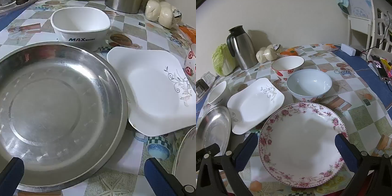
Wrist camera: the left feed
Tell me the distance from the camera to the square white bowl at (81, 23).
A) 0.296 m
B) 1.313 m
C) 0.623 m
A

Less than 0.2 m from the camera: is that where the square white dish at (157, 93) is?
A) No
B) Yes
A

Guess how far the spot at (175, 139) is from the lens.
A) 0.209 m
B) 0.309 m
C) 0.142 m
A

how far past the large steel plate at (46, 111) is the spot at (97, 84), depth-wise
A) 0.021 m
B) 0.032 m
B

